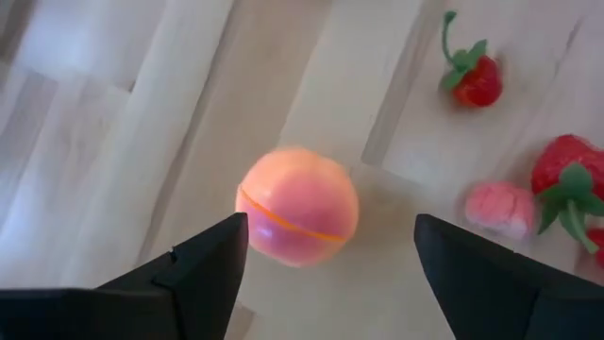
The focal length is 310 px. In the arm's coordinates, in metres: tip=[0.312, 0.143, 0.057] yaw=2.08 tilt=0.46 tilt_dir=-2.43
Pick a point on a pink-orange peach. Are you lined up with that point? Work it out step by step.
Pink-orange peach: pixel (297, 205)
Where the gripper would land: (333, 222)
Offset right in the picture ≈ -0.014 m
Offset up in the picture ≈ 0.007 m
Picture right, in the arm's axes = (cos(yaw), sin(yaw)) = (cos(2.08), sin(2.08)) = (-0.487, 0.873)
Picture up, in the arm's axes = (-sin(yaw), cos(yaw)) = (-0.873, -0.487)
Move = offset right · picture right + offset up · picture up = -0.014 · (-0.487, 0.873) + 0.007 · (-0.873, -0.487) = (0.001, -0.016) m
New position = tip + move = (0.312, 0.143) + (0.001, -0.016) = (0.313, 0.127) m
Length of the move = √(0.001² + (-0.016)²) = 0.016 m
Lined up (within 0.02 m)? 0.016 < 0.02, so yes
